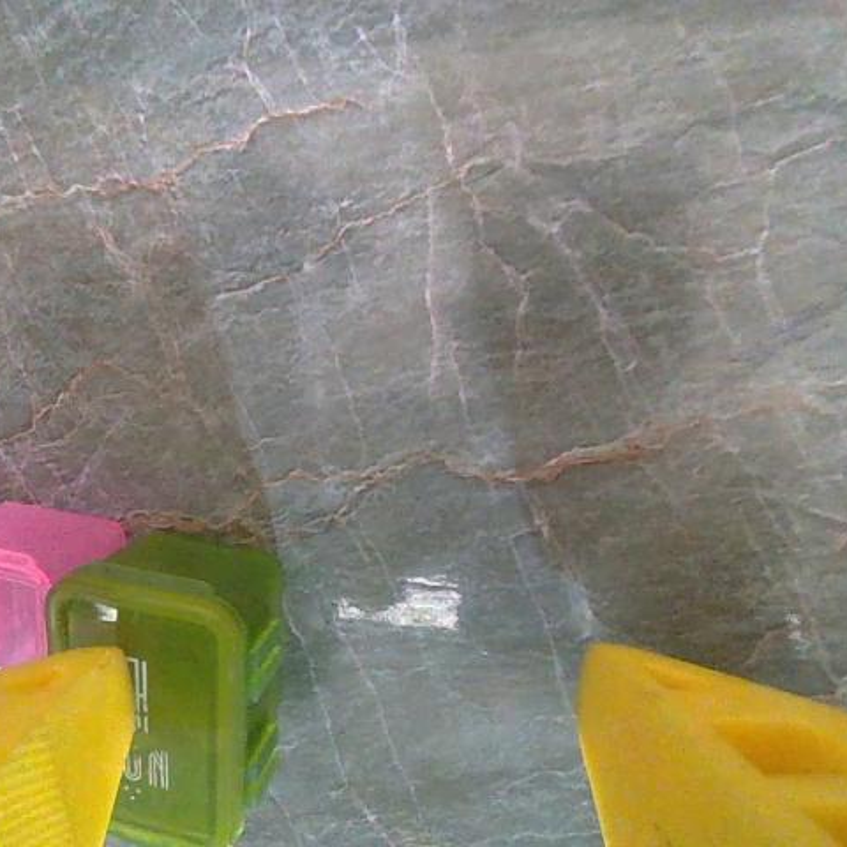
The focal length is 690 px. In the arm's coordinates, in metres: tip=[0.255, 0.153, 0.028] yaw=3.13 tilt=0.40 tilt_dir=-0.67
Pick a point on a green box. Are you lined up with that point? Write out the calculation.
Green box: pixel (170, 671)
Going straight down, the gripper lands at: (385, 624)
Error right in the image ≈ -0.023 m
Error up in the image ≈ 0.002 m
Image right, in the arm's axes = (cos(yaw), sin(yaw)) = (cos(3.13), sin(3.13)) = (-1.000, 0.012)
Image up, in the arm's axes = (-sin(yaw), cos(yaw)) = (-0.012, -1.000)
Move = error right × image right + error up × image up = -0.023 × (-1.000, 0.012) + 0.002 × (-0.012, -1.000) = (0.023, -0.002) m
Goal = tip + move = (0.255, 0.153) + (0.023, -0.002) = (0.278, 0.151) m
Length of the move = √(0.023² + (-0.002)²) = 0.023 m
Lined up (within 0.02 m)? 0.023 ≥ 0.02, so no
